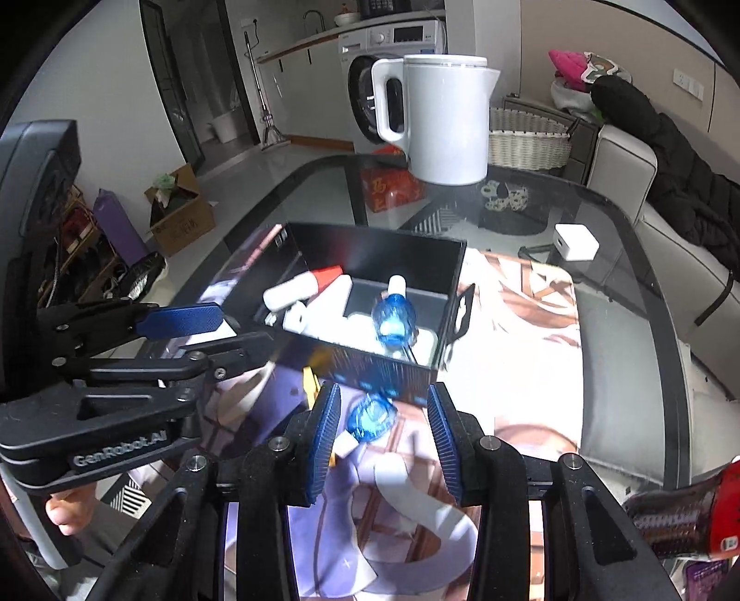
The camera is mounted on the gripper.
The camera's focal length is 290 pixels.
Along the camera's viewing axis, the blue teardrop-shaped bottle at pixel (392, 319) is 19 cm out.
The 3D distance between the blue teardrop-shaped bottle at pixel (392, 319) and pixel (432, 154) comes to 34 cm.
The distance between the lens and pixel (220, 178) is 177 cm.
